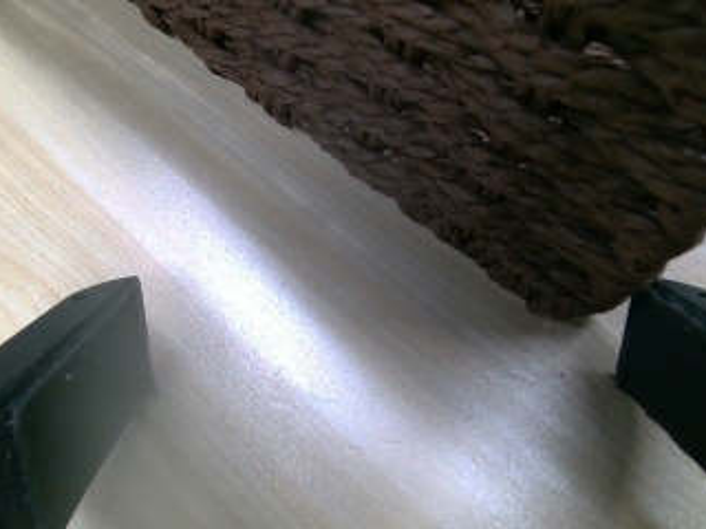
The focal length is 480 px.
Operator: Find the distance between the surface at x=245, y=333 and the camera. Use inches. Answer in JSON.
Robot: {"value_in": 4.5}
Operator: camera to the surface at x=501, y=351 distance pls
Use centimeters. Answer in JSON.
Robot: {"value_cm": 11.3}
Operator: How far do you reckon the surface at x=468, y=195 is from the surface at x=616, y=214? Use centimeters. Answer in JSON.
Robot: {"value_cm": 2.9}
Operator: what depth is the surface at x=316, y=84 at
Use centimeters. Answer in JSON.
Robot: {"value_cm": 10.9}
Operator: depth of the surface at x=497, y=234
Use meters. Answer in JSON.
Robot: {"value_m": 0.101}
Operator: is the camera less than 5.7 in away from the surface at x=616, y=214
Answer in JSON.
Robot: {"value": true}
